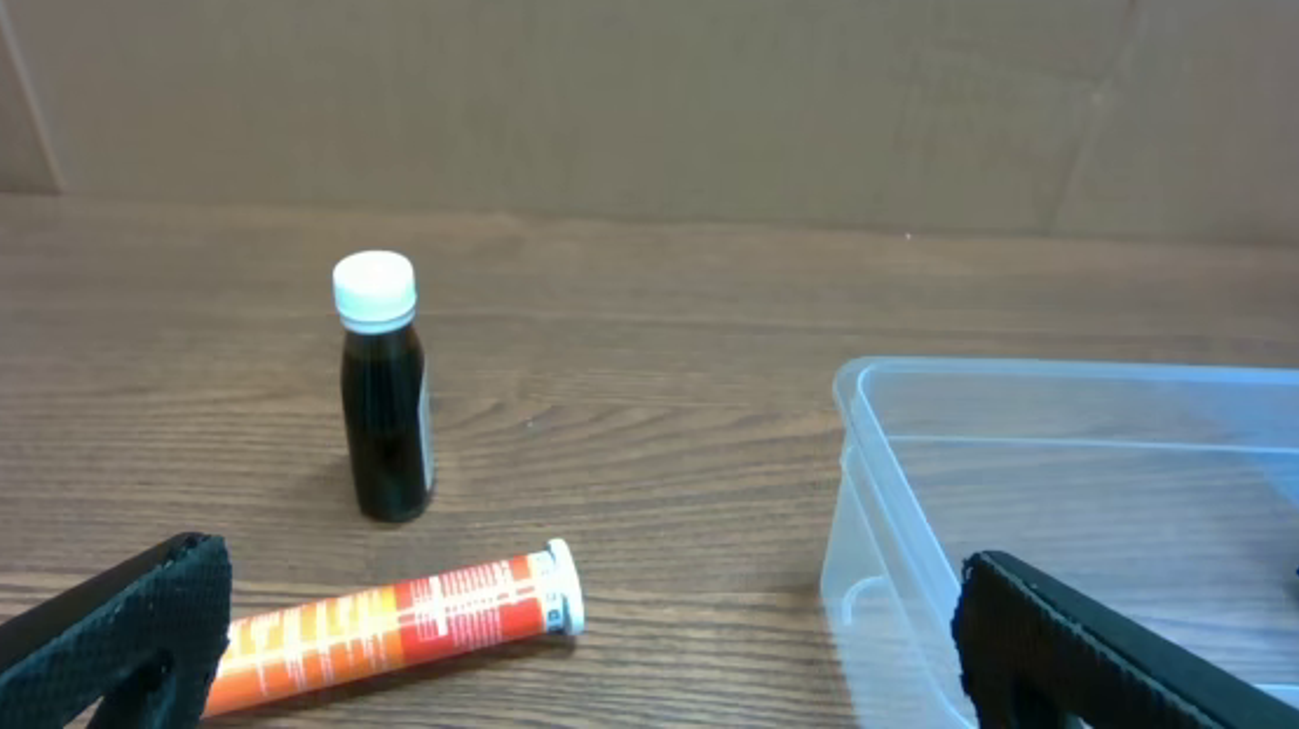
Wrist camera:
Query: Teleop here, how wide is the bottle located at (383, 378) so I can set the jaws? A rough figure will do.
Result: Around 0.03 metres across.
